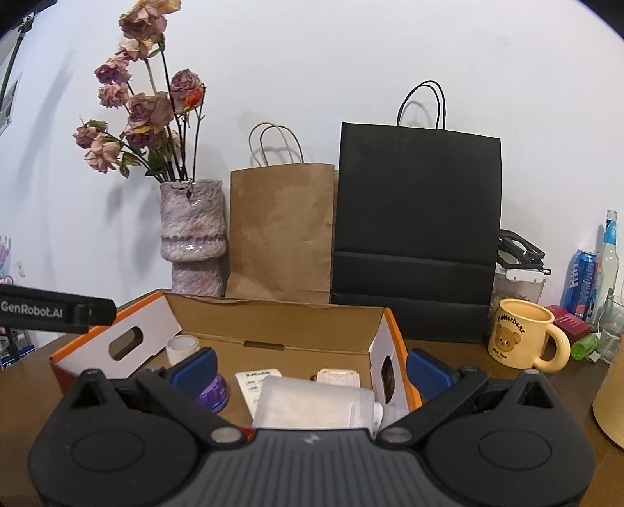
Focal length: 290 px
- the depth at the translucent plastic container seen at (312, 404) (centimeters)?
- The estimated depth of the translucent plastic container seen at (312, 404) from the camera is 18.6 centimeters.
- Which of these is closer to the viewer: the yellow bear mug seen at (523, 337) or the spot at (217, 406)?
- The yellow bear mug seen at (523, 337) and the spot at (217, 406) differ in depth, and the closer of them is the spot at (217, 406).
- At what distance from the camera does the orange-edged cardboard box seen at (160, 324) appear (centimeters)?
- The orange-edged cardboard box seen at (160, 324) appears at a camera distance of 36.2 centimeters.
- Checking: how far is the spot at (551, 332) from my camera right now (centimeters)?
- The estimated depth of the spot at (551, 332) from the camera is 28.6 centimeters.
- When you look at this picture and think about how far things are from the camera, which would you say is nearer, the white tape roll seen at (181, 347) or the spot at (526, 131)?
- Of the white tape roll seen at (181, 347) and the spot at (526, 131), the shallower in depth is the white tape roll seen at (181, 347).
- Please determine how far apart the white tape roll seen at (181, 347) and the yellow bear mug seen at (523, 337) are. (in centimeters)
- The actual distance between the white tape roll seen at (181, 347) and the yellow bear mug seen at (523, 337) is close to 44.5 centimeters.
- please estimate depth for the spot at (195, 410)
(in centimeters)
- In camera coordinates, the spot at (195, 410) has a depth of 6.4 centimeters.
